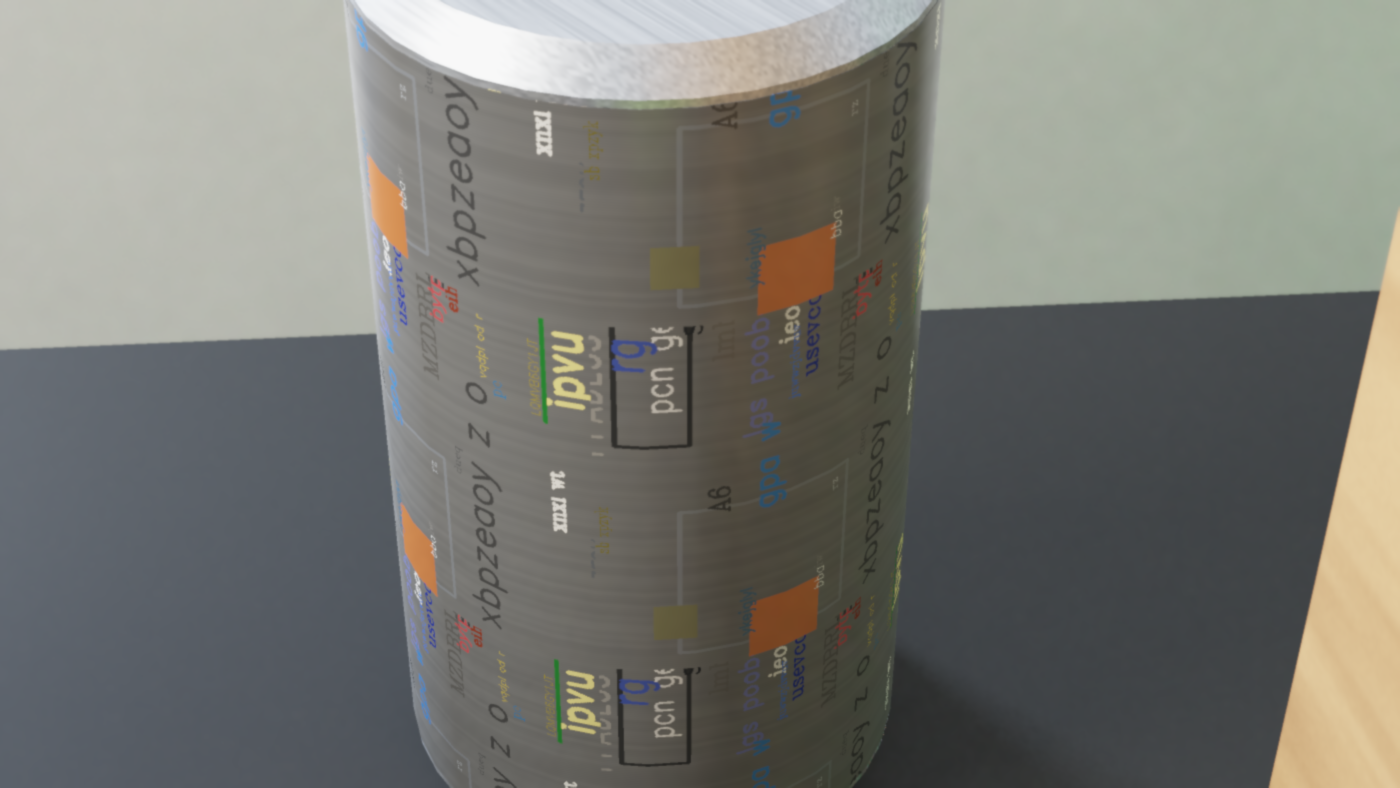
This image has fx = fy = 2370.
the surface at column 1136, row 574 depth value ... 35.4 cm
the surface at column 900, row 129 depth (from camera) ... 25.3 cm
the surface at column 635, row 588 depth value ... 27.4 cm
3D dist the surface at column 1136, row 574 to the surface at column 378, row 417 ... 12.3 cm
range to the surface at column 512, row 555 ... 27.6 cm
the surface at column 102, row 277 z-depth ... 66.2 cm
